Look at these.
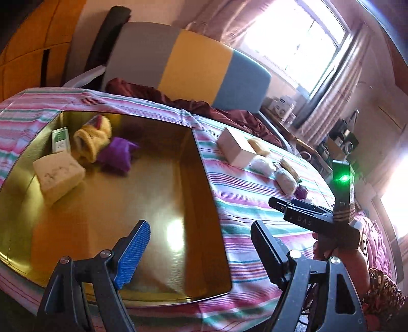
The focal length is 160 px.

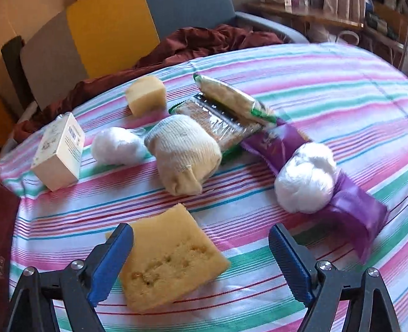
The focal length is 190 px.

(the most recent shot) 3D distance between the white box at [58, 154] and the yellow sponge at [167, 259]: 17.5 cm.
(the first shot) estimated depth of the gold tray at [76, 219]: 14.5 cm.
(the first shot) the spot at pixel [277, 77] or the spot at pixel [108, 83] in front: The spot at pixel [108, 83].
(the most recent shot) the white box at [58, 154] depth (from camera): 17.3 cm.
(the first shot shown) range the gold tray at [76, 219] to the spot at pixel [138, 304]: 12.3 cm.
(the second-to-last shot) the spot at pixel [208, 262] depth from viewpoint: 16.6 cm.
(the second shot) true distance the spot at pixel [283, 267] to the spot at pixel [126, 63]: 91.7 cm.
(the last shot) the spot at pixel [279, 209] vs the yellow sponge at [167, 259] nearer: The yellow sponge at [167, 259].
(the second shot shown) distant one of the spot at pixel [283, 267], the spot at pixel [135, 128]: The spot at pixel [135, 128].
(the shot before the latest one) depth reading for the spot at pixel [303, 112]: 144.7 cm.
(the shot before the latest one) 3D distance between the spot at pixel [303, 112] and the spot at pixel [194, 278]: 198.2 cm.
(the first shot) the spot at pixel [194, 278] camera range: 16.0 cm.
